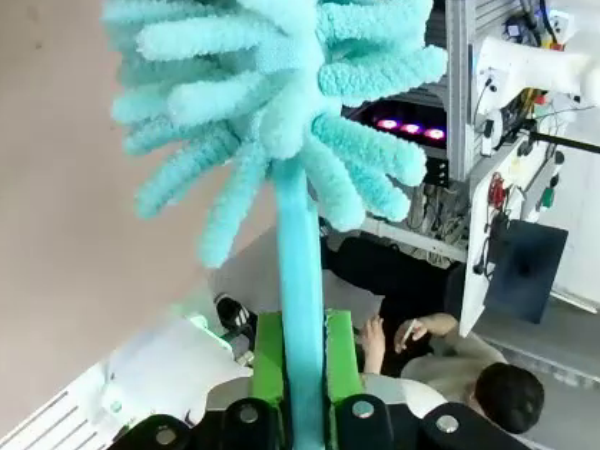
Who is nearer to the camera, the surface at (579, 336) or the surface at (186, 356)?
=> The surface at (186, 356)
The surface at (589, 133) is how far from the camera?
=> 2.667 m
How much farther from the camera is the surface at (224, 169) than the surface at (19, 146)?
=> 0.168 m
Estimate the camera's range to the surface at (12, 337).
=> 0.351 m
